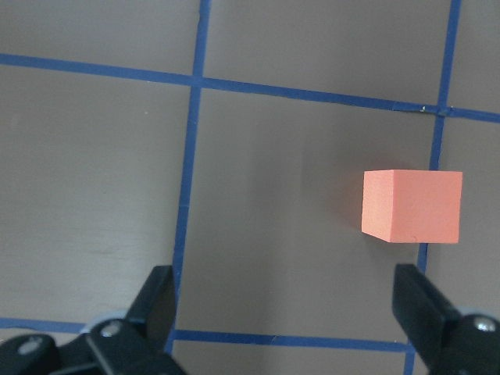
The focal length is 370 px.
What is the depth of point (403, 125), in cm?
35.9
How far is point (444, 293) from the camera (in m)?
0.369
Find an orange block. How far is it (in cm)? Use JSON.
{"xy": [410, 206], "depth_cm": 30.0}
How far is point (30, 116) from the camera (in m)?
0.331
